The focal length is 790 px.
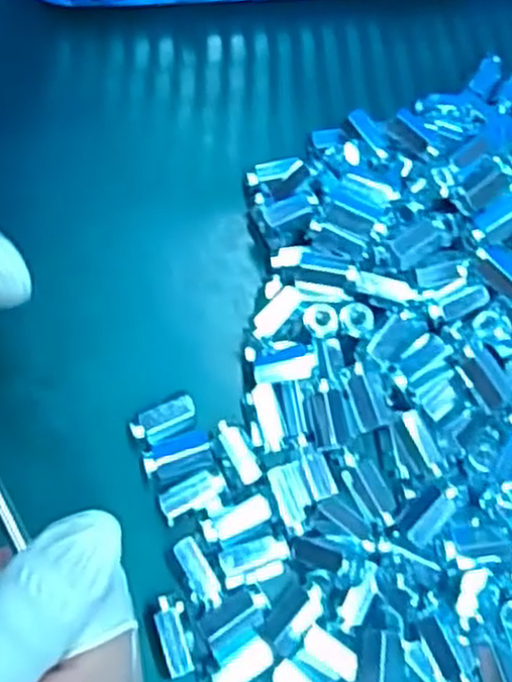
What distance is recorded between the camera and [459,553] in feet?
0.84

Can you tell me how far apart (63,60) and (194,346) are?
0.14 metres

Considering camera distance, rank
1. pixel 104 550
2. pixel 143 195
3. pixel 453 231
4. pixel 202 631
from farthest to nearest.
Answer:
pixel 143 195 > pixel 453 231 > pixel 202 631 > pixel 104 550

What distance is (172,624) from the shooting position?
0.25 m

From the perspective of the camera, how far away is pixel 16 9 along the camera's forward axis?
30.8cm

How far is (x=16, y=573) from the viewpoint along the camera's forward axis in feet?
0.62

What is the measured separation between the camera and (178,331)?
28.2cm

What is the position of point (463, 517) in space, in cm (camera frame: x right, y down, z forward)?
(6.6, 5.4, 26.1)

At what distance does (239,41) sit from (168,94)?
41 millimetres

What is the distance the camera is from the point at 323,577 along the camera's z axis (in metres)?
0.26

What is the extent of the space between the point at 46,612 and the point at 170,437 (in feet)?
0.29

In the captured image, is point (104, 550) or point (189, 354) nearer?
point (104, 550)

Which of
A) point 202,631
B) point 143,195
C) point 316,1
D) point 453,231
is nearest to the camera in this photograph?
point 202,631

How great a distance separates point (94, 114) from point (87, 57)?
2.6cm

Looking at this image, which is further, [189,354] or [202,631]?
[189,354]

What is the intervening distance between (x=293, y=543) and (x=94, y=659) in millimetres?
83

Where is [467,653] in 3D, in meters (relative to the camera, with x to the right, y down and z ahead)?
(0.062, 0.090, 0.249)

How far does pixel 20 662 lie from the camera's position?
0.597 feet

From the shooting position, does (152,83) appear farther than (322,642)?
Yes

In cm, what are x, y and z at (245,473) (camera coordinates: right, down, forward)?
(-0.3, 4.1, 26.3)

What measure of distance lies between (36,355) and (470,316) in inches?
5.83

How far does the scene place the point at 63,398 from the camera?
10.67 inches

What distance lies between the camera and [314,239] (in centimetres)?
27.6
